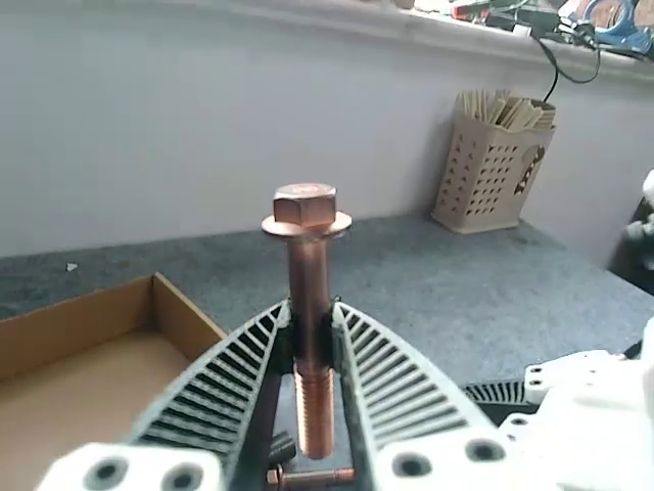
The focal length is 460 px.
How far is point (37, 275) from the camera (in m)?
0.429
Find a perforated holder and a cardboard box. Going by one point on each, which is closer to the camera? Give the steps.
Perforated holder: at (494, 163), depth: about 66.3 cm
Cardboard box: at (87, 360), depth: about 35.3 cm
Compare the depths: 35.3 < 66.3
Closer: cardboard box
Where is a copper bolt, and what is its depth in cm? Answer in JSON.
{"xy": [308, 220], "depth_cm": 11.2}
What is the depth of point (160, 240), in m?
0.520
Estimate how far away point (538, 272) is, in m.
0.628
